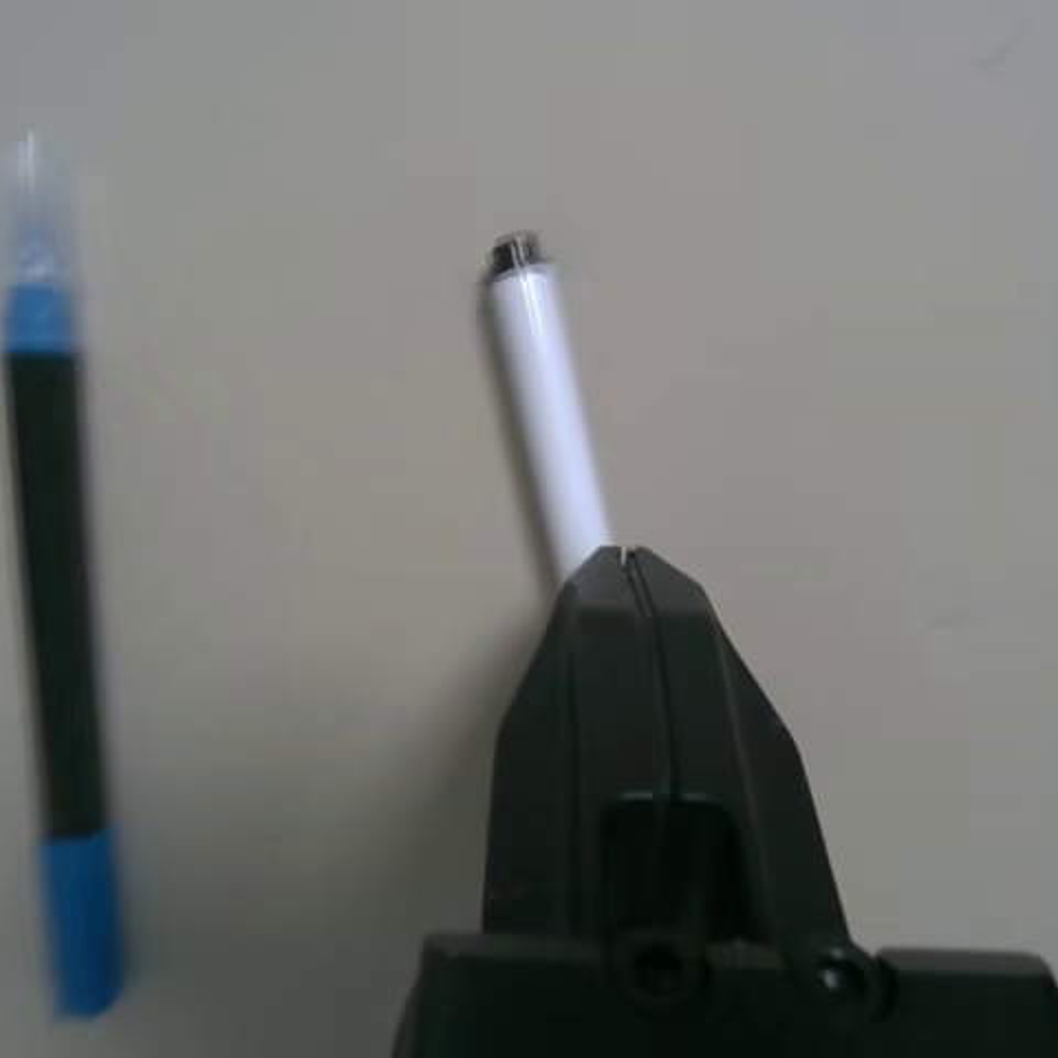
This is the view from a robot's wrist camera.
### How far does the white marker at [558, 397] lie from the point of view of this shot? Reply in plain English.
Depth: 5.7 in.

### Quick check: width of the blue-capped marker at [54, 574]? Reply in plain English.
About 0.6 in, judging by the image.

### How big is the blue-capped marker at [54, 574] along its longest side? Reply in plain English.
About 6.7 in.

